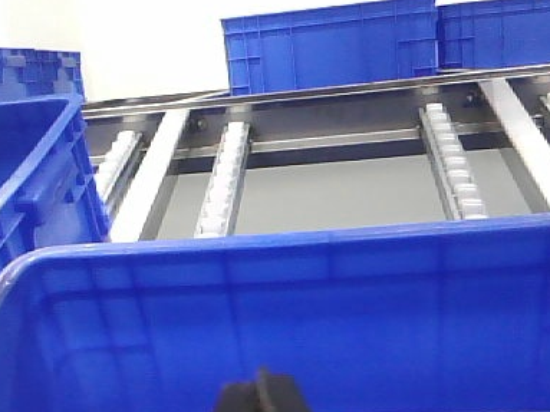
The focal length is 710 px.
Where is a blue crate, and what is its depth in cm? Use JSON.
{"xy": [384, 40], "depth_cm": 147.4}
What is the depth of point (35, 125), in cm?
79.0
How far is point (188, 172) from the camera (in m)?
1.102
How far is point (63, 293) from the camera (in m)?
0.492
